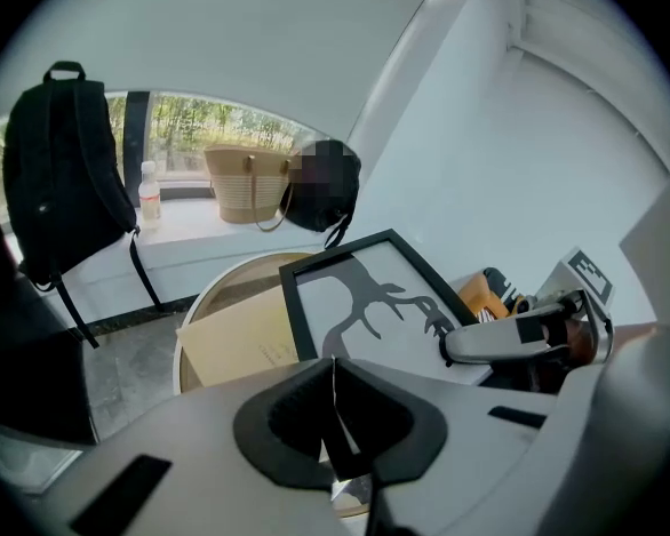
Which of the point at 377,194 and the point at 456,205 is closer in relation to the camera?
the point at 377,194

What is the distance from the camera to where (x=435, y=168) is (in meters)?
1.15

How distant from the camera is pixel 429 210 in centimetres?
159.1

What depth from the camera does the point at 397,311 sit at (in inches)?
6.04

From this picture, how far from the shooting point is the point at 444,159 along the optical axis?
1131 millimetres

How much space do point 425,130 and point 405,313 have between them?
115.8cm

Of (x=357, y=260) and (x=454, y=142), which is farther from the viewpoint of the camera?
(x=454, y=142)

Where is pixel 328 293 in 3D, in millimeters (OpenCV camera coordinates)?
(-7, 26, 178)

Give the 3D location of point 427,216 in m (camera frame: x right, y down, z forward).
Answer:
(0.936, -0.531, 1.617)

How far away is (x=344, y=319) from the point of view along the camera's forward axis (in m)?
0.16

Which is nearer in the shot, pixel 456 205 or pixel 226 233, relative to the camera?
pixel 226 233

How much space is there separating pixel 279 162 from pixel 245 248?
352 millimetres

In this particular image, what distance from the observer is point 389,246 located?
211 mm

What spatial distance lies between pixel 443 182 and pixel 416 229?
0.54m

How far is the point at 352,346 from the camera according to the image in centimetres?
13.9

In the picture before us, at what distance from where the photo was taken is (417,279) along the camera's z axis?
174mm

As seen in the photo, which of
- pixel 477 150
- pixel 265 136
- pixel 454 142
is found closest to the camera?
pixel 265 136

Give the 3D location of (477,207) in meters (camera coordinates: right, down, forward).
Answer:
(1.303, -0.568, 1.291)

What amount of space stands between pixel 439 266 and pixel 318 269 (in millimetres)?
1807

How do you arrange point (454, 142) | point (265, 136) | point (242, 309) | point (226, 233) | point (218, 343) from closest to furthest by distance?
1. point (218, 343)
2. point (242, 309)
3. point (226, 233)
4. point (265, 136)
5. point (454, 142)

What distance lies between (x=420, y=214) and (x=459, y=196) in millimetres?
420

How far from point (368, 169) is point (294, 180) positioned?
0.40m

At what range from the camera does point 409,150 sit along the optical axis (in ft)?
2.77
